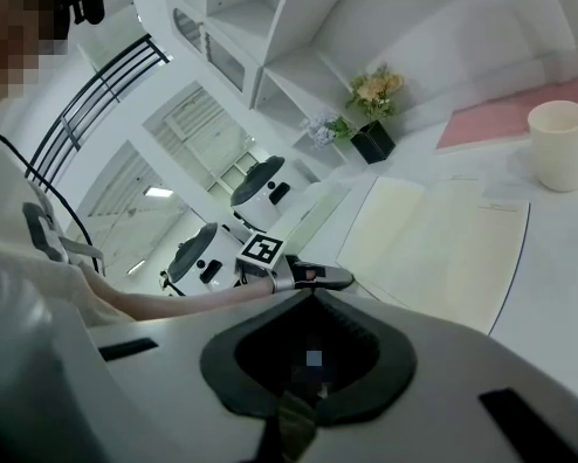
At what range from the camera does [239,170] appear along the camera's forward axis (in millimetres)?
4568

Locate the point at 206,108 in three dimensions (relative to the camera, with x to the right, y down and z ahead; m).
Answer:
(-1.450, -1.988, 2.456)

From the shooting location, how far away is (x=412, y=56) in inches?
10.89

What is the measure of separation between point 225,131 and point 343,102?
390.8 cm

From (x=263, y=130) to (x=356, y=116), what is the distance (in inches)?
45.97

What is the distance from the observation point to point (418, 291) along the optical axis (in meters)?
0.195

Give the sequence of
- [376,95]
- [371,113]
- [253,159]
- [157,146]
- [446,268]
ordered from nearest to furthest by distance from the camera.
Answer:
[446,268] < [376,95] < [371,113] < [157,146] < [253,159]

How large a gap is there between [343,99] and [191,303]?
2.384 feet

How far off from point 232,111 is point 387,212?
73.84 inches

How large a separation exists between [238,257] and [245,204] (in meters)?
0.986

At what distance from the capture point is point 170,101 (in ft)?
5.053

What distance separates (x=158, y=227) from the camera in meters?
4.653

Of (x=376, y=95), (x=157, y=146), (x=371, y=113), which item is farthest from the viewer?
(x=157, y=146)

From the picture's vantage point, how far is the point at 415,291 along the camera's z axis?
0.652 feet

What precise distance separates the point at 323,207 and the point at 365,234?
216mm

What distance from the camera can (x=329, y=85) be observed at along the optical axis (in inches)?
19.64

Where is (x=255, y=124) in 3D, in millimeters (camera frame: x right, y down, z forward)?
(-335, -976, 1468)

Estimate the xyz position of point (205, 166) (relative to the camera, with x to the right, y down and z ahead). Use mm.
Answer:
(-2068, -1512, 4006)

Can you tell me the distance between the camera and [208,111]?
8.460 feet

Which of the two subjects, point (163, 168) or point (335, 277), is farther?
point (163, 168)

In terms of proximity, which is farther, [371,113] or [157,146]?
[157,146]

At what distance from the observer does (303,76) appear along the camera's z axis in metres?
0.470

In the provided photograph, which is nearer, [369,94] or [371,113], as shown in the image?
[369,94]
